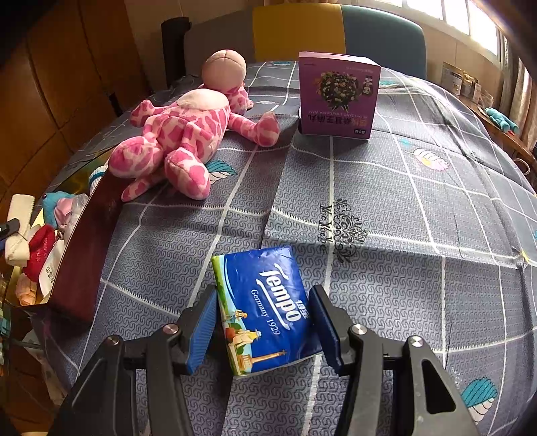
Relative to the camera, the blue Tempo tissue pack located at (264, 302) sits at a depth of 10.7 cm.
Relative to the camera, the pink spotted plush located at (181, 133) sits at a depth of 19.0 cm.
Relative to the camera, the purple box located at (339, 97) sits at a depth of 20.4 cm.
In reality, the blue Tempo tissue pack located at (264, 302) is 4.8 cm wide.
The vector from the purple box located at (339, 97) to the pink spotted plush located at (181, 133) has a length of 19.5 cm.
